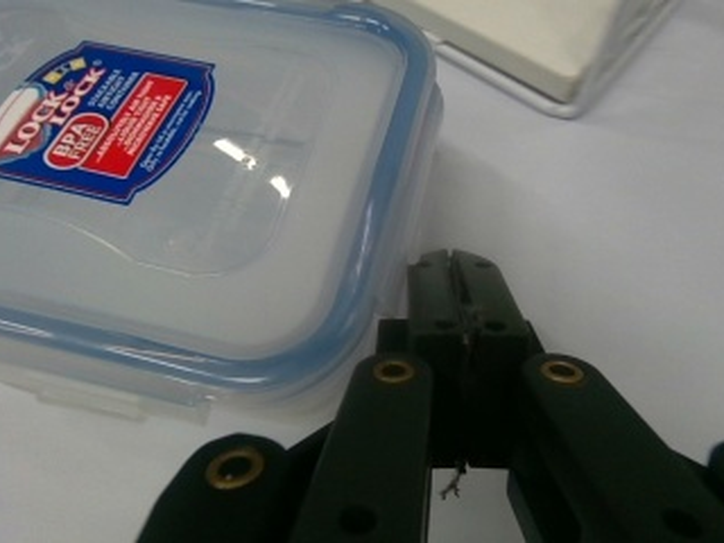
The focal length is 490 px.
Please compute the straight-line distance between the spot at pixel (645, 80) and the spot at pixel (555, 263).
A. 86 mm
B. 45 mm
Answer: A.
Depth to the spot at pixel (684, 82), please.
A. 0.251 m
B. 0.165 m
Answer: B.
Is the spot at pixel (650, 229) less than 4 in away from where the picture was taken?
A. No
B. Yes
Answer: A.
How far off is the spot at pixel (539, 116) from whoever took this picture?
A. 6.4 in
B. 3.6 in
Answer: A.
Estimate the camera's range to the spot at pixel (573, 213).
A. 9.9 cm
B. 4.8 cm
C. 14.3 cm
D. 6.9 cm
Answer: C.
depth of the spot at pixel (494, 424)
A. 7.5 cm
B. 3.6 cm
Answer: A.
